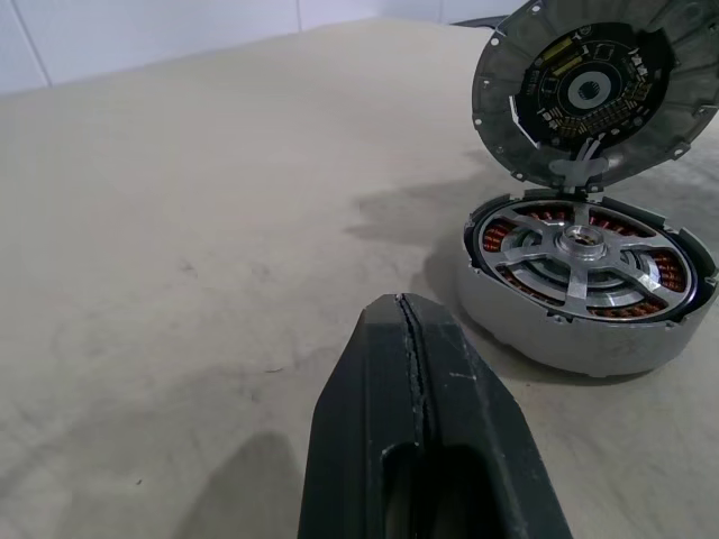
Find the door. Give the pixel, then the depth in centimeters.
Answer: I can't answer that: there isn't a door in the photo.
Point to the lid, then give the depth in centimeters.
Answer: (594, 84), 17 centimetres
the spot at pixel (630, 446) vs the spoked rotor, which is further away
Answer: The spoked rotor.
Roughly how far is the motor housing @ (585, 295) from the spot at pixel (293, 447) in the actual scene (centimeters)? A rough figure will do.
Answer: About 11 centimetres.
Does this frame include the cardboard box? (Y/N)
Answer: N.
